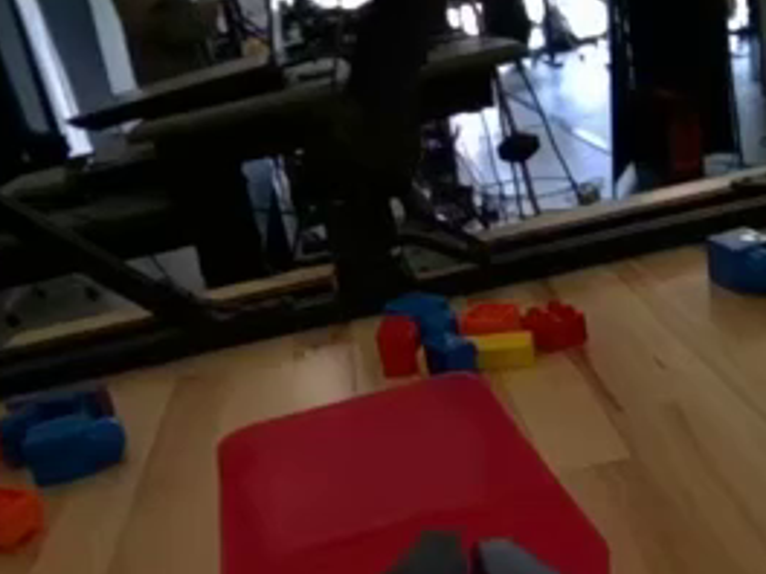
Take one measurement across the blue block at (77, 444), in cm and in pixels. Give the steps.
Real size ≈ 6.2 cm
Edge pixels: (27, 461), (123, 429)
Size in pixels = √((123 − 27)² + (461 − 429)²) = 101 px
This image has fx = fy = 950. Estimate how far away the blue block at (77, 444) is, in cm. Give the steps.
Distance = focal length × real size ÷ size in pixels = 950 × 6.2 ÷ 101 = 58.3 cm
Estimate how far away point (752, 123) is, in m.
3.899
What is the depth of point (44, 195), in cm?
115.9
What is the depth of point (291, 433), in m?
0.443
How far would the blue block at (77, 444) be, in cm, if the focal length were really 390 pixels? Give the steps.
Distance = focal length × real size ÷ size in pixels = 390 × 6.2 ÷ 101 = 23.9 cm
